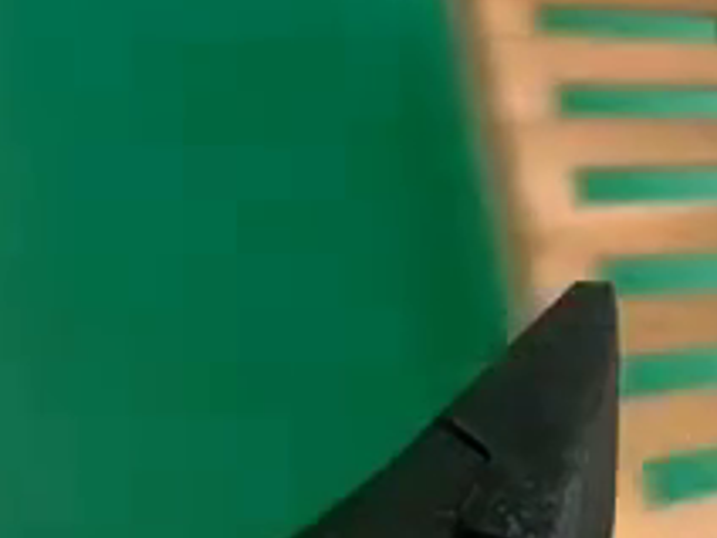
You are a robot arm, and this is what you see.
> What is the distance between the camera and point (279, 360) (millimeters)? A rough figure will do. Format: JSON
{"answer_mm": 436}
> From this vantage point, how far off is point (86, 72) (millimeters)? A rough figure will do. Format: JSON
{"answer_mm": 457}
> What distance separates point (123, 441) from the camera (millimeters)? A rough figure will do. Format: JSON
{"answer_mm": 411}
> How far off is point (268, 312) from whoever took this picture (millimeters)? A rough figure will do. Format: JSON
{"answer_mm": 442}
> Please tell me the depth of point (251, 252) as seen from the camera. Give it in millimeters. A rough figure will do. Format: JSON
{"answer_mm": 449}
> How far apart are point (268, 312) and point (62, 59) in real space, point to point (millimeters)? A rough figure will do. Format: JSON
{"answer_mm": 127}
